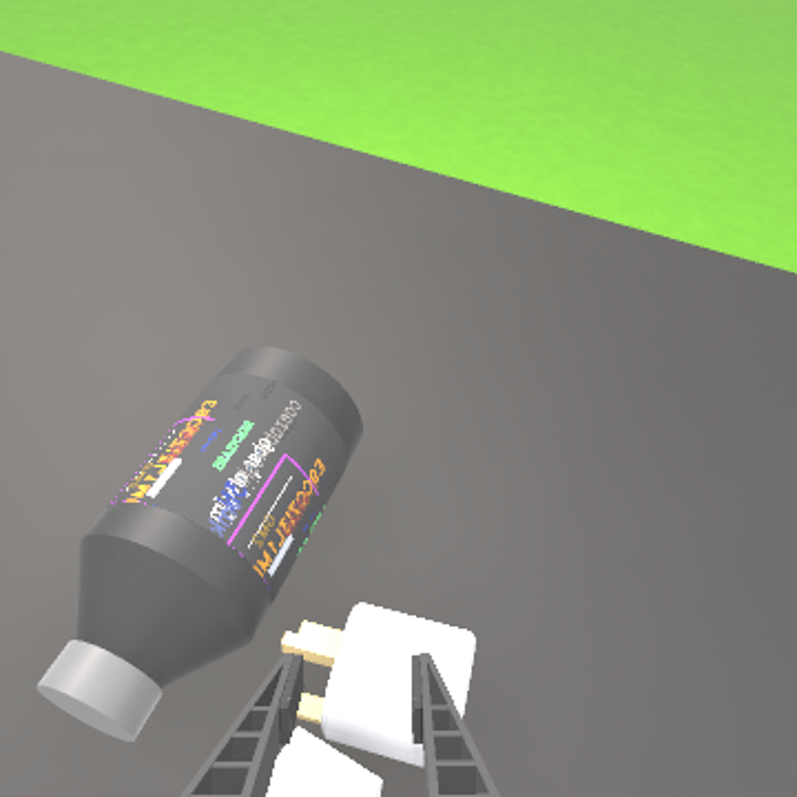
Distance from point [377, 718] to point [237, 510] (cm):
7
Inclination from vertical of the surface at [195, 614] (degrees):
32
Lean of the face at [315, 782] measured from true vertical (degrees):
90
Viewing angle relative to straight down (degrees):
43
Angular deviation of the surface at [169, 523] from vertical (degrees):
85
